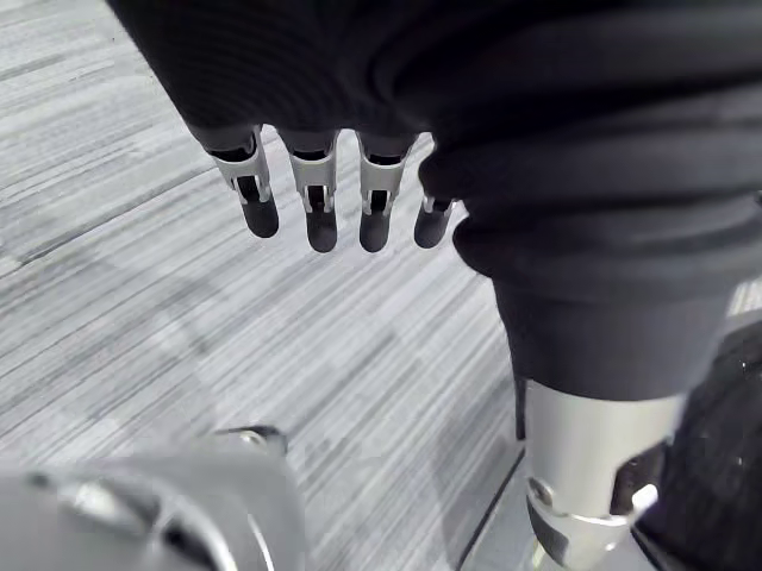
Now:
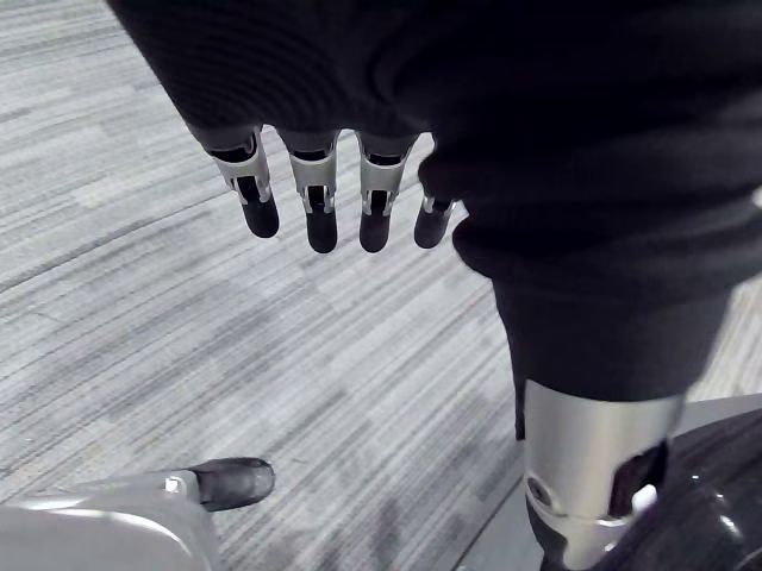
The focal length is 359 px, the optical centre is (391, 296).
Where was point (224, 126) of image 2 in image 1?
on the gripper
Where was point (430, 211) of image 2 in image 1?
on the gripper
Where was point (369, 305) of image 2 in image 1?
[394, 249]
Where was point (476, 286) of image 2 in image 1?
hidden
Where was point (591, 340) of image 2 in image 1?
on the gripper
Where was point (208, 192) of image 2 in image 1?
hidden
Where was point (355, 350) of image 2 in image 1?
[386, 291]
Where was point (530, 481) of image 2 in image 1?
on the gripper
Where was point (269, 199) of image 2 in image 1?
on the gripper
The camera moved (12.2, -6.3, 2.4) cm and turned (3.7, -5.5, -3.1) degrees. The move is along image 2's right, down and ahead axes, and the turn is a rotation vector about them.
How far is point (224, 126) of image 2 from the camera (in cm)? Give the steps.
Match in image 1: it moves with the camera, so can't triangulate
Depth ≈ 8.7 cm
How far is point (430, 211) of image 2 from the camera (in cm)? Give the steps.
Match in image 1: it moves with the camera, so can't triangulate
Depth ≈ 15.3 cm
